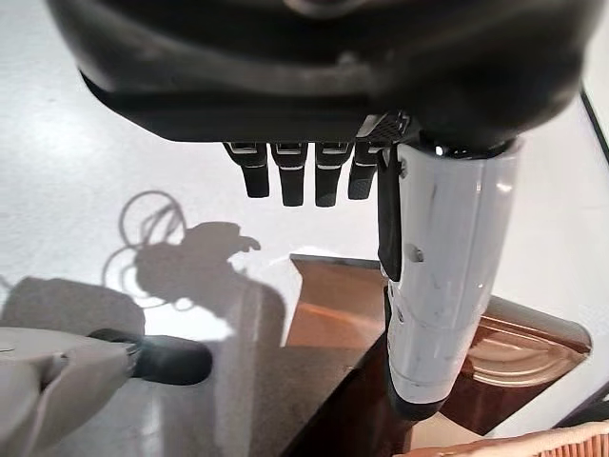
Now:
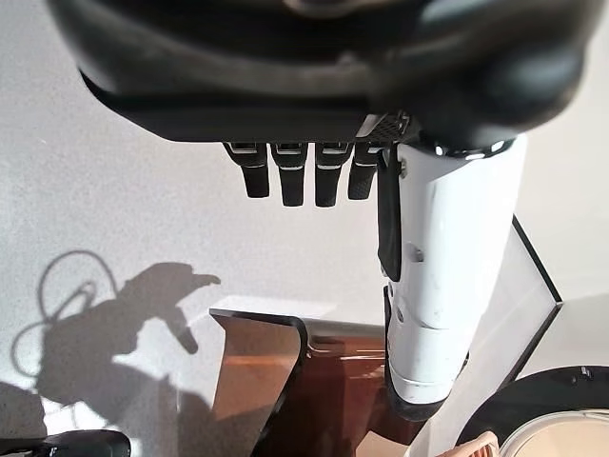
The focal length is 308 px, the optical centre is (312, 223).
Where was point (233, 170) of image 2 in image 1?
hidden
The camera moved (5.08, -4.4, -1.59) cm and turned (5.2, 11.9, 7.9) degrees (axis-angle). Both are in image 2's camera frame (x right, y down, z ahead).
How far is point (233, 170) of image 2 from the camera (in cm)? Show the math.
Same point in image 1: hidden, so can't triangulate
Depth by eye ≈ 79.4 cm
